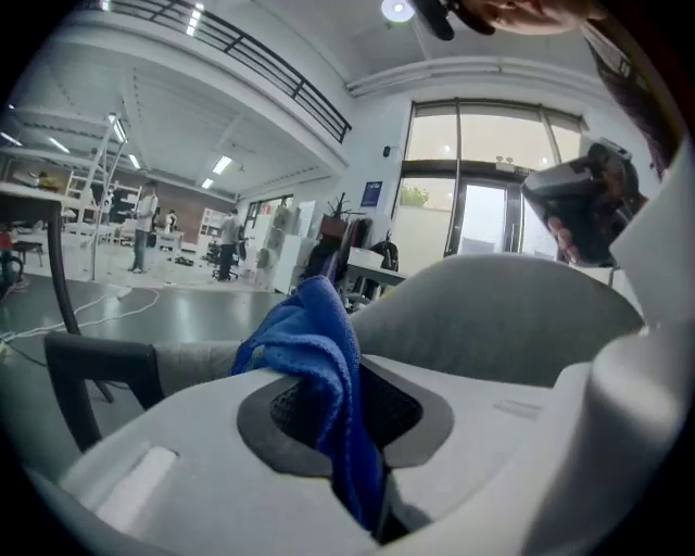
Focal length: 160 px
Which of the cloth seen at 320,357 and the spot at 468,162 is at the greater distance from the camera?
The spot at 468,162
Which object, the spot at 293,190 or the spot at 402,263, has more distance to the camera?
The spot at 293,190
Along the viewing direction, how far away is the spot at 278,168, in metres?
3.45 metres
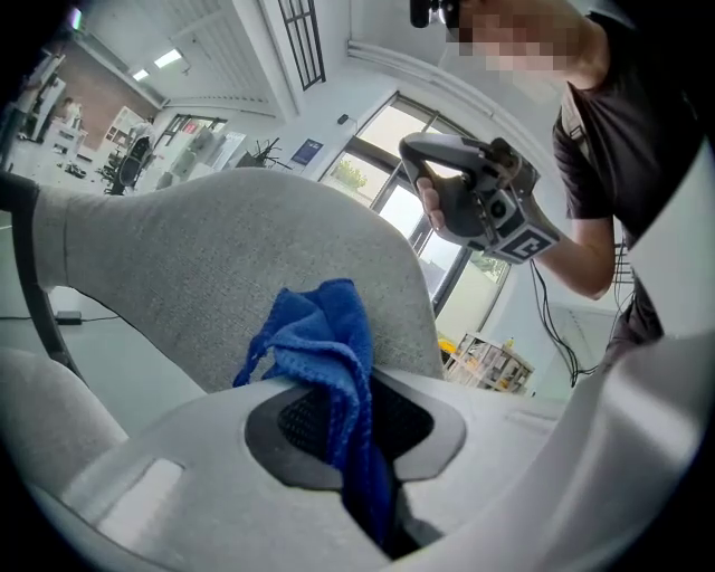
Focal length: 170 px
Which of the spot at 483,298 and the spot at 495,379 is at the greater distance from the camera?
The spot at 483,298
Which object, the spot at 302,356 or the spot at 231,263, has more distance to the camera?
The spot at 231,263
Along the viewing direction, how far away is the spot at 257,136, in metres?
2.05 metres
